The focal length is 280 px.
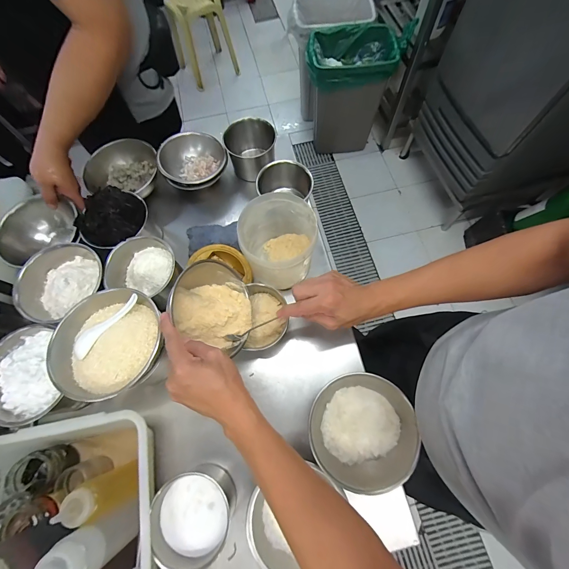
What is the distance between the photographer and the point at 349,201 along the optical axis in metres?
1.61

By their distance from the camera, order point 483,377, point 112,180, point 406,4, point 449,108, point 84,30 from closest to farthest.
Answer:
point 483,377
point 84,30
point 112,180
point 449,108
point 406,4

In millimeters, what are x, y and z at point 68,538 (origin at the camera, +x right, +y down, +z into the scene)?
(-262, 309, 338)

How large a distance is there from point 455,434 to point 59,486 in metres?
0.60

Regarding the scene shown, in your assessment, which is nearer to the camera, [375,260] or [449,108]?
[449,108]

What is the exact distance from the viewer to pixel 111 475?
42.6cm

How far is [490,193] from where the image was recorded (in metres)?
1.29

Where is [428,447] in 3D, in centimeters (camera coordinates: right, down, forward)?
(19.8, 22.4, 38.4)

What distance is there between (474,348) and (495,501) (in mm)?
150

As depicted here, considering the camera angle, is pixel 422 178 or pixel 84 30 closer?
pixel 84 30

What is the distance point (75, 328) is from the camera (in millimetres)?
452

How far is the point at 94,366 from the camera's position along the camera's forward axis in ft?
1.39

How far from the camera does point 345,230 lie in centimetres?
156.4

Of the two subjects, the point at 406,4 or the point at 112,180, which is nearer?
the point at 112,180

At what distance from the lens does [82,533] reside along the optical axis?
13.89 inches

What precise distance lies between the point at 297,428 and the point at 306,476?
21.9cm

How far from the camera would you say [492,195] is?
1320 millimetres

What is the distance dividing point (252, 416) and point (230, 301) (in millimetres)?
208

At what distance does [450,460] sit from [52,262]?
29.62 inches

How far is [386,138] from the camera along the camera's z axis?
1720mm

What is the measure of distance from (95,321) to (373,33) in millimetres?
1671

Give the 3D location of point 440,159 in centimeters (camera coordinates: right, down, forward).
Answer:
(74.2, -59.1, 131.9)

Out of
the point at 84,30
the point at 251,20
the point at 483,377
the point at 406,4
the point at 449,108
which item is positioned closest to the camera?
the point at 483,377
